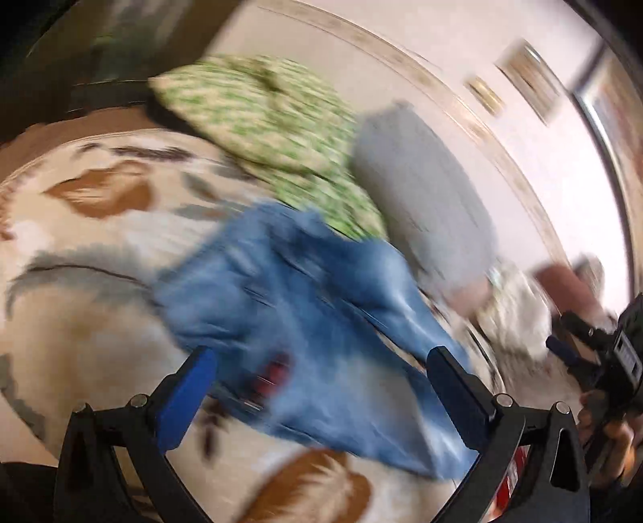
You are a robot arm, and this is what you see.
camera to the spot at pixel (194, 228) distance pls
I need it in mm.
269 mm
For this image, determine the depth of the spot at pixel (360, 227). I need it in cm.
58.2 cm
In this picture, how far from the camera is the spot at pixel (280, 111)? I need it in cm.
46.9 cm
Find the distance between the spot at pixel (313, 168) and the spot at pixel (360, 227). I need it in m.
0.188 m
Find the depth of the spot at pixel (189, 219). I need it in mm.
271 mm
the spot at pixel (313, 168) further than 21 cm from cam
yes
